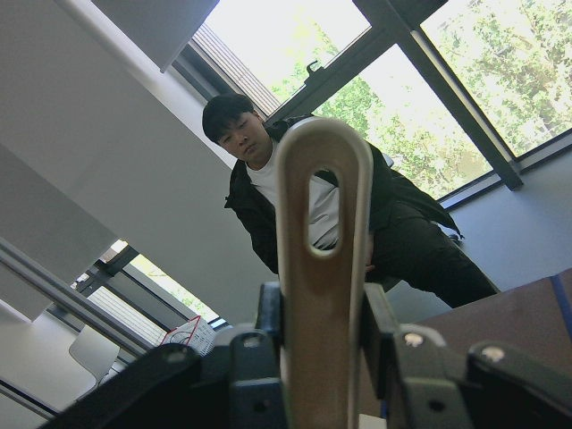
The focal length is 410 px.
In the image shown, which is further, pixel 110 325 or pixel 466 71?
pixel 466 71

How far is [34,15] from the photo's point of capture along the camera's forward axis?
169.8 cm

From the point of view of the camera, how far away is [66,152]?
6.549 feet

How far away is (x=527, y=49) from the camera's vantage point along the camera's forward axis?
5.899ft

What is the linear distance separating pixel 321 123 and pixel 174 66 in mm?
2166

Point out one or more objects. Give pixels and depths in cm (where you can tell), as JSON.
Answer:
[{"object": "person", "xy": [259, 169]}, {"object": "handle", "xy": [321, 268], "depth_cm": 14.6}]

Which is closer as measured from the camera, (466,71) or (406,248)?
(406,248)

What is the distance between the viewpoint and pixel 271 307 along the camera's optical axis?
13.1 cm

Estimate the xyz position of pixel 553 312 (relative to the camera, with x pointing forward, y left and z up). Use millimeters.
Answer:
(453, -290, -109)

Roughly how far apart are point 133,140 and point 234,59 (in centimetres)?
64.3

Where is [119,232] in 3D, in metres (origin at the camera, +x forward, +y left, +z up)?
(2.211, 0.913, -0.103)

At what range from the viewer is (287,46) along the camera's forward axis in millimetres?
1998

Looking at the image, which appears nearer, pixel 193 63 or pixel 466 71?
pixel 466 71

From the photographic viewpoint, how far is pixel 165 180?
2025 millimetres

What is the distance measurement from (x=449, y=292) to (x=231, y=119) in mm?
819

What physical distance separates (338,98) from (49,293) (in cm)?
158.4

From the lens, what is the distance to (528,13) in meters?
1.713

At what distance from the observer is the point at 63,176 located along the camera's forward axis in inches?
81.45
